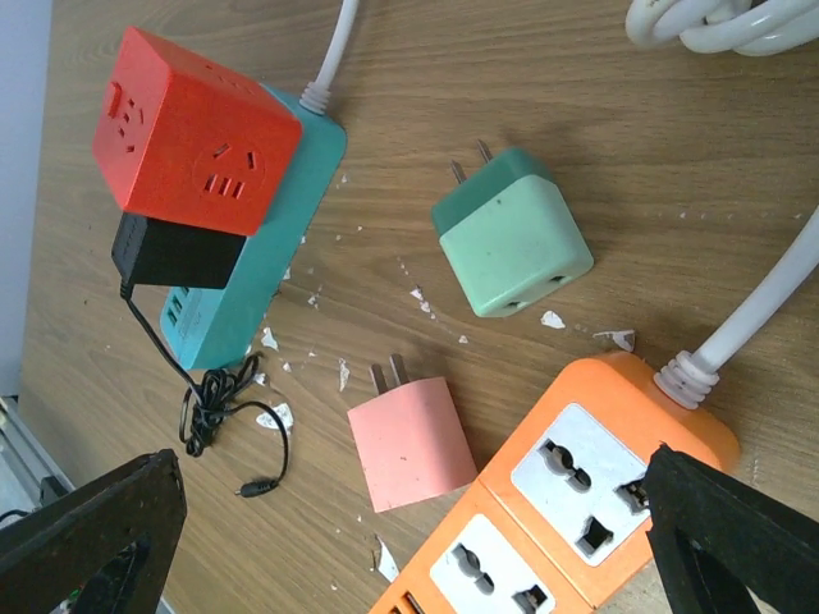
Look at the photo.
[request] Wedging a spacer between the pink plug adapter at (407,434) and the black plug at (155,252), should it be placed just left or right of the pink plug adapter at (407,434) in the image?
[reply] left
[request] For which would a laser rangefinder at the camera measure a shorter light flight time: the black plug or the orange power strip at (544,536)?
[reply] the orange power strip
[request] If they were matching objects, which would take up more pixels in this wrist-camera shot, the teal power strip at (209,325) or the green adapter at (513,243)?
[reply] the green adapter
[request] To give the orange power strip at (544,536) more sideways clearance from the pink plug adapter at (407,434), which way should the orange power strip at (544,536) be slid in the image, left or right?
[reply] right
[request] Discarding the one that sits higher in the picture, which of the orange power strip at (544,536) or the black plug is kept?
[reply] the orange power strip
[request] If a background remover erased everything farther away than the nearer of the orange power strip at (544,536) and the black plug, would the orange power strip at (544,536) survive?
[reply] yes
